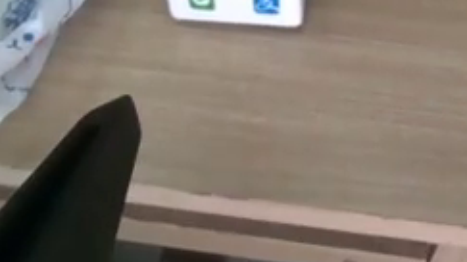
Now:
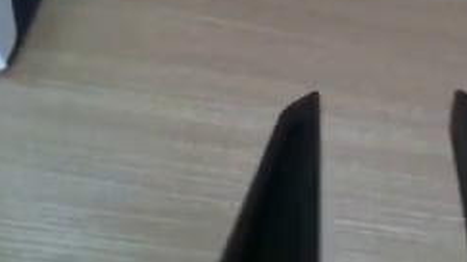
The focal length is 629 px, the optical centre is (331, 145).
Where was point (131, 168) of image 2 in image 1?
[440, 115]
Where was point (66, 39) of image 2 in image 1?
out of view
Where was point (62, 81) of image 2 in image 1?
[351, 38]
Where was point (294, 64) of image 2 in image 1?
out of view
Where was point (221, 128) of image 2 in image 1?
out of view
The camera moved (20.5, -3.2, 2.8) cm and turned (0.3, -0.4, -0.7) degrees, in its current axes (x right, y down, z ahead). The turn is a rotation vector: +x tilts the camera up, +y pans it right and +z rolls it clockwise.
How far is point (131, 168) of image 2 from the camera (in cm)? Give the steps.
Same point in image 1: (440, 115)
Lens distortion: small
With the camera's turn undone = (440, 115) rotated by (-0.3, 0.4, 0.7) degrees = (445, 120)
Disparity in x = 445 - 131 = 314 px
Pixels from centre = 445 - 331 = 114 px
Depth = (focal length * move right - pixels from centre * move ahead) / disparity = (629 * 20.5 - 114 * 2.8) / 314 = (12894.5 - 319.2) / 314 = 12575.3 / 314 = 40.0 cm
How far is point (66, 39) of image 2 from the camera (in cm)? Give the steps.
Same point in image 1: out of view, so can't triangulate
Depth ~ 45.1 cm
